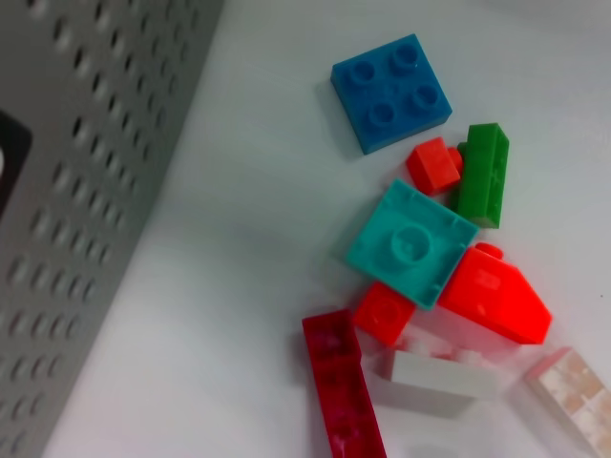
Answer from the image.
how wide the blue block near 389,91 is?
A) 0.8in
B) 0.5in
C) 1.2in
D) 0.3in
C) 1.2in
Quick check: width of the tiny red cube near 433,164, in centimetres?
1.7cm
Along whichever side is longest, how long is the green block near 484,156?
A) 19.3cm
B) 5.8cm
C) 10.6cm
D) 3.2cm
D) 3.2cm
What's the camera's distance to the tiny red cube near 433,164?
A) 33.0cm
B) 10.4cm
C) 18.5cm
C) 18.5cm
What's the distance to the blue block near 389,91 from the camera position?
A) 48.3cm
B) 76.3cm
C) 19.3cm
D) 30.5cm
C) 19.3cm
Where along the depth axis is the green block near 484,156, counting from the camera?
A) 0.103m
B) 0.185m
B) 0.185m
